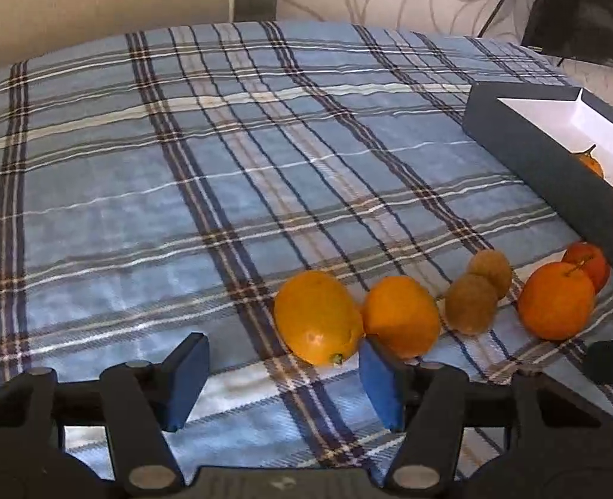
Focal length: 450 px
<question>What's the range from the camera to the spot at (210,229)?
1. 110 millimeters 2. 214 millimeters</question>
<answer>2</answer>
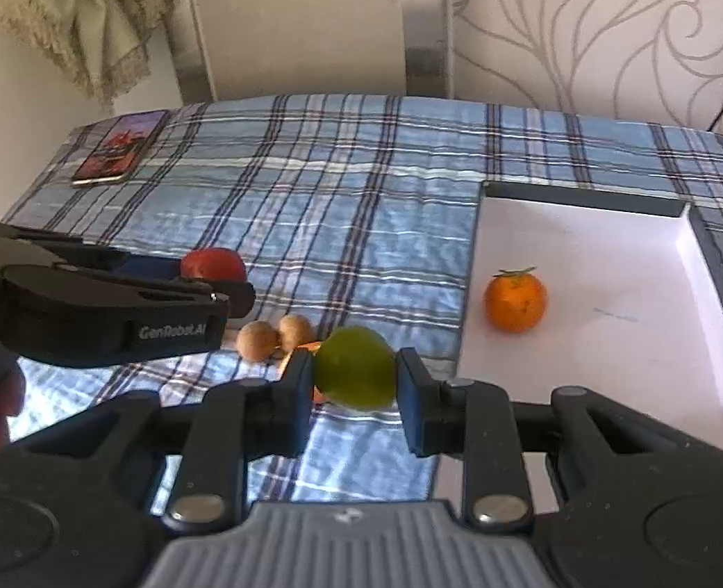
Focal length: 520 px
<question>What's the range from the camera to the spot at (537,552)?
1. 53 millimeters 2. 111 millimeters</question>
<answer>1</answer>
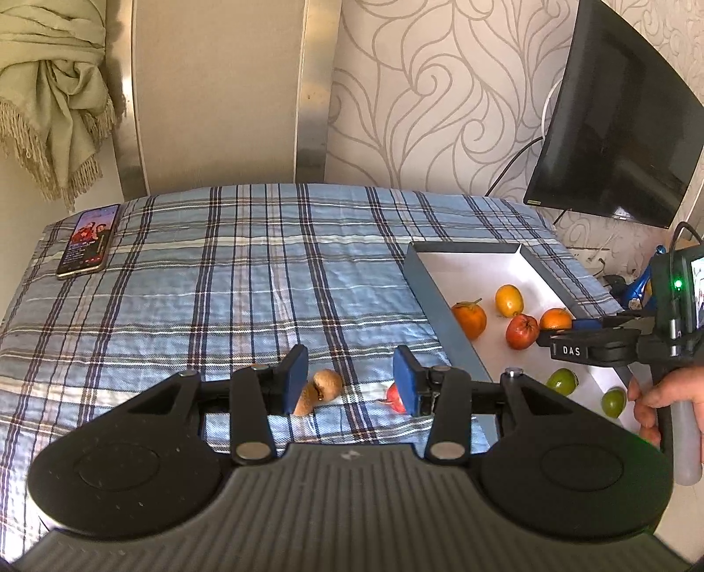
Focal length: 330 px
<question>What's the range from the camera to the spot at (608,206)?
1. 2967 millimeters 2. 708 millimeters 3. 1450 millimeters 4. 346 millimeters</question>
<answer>2</answer>
